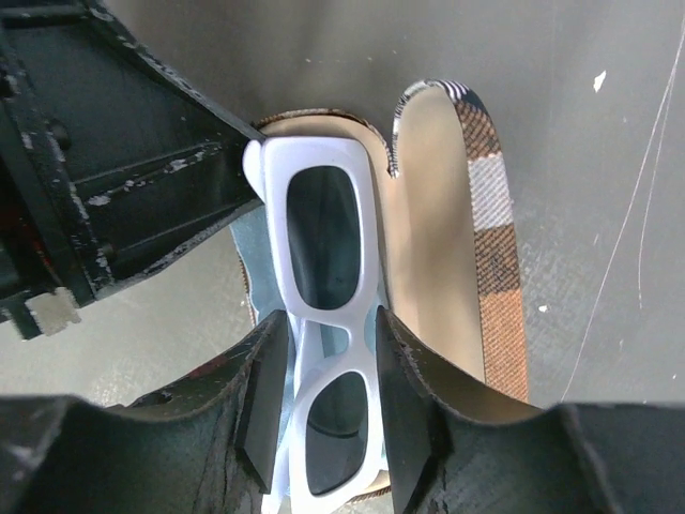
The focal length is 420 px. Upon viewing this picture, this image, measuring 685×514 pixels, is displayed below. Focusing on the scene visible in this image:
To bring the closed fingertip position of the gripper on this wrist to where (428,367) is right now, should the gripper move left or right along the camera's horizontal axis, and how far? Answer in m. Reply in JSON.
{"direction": "right", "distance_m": 0.023}

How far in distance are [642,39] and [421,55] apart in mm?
78

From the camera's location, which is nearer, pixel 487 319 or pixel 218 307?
pixel 487 319

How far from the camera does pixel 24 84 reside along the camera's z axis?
0.078 metres

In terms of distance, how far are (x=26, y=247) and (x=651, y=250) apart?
0.204m

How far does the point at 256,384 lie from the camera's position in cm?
8.9

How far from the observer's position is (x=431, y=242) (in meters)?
0.141

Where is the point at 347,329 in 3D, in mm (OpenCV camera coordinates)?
(2, 25, 152)

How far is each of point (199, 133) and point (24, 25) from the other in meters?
0.045

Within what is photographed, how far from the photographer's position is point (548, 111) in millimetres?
156

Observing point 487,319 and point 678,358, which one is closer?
point 487,319

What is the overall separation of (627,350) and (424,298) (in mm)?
98

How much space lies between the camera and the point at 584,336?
0.176 metres

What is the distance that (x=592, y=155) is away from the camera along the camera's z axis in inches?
6.23

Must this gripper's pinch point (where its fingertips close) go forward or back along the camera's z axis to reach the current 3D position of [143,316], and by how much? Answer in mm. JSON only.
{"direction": "forward", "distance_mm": 42}

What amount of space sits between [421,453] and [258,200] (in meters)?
0.096

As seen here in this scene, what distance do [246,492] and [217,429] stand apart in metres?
0.028

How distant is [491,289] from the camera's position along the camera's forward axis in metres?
0.104

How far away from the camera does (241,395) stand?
0.265 feet

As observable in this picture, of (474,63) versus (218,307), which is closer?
(474,63)

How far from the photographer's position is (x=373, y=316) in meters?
0.158

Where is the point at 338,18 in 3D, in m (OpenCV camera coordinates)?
(-0.001, -0.090, 0.154)

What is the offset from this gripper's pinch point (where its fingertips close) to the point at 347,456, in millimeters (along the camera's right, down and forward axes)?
(6, 57, 16)

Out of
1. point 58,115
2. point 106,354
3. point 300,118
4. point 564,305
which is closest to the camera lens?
point 58,115

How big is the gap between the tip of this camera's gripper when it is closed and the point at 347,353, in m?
0.015

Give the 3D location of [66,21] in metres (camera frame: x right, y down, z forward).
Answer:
(-0.058, -0.051, 0.088)

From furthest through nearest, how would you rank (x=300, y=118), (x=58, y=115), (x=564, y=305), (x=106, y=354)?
(x=106, y=354)
(x=564, y=305)
(x=300, y=118)
(x=58, y=115)
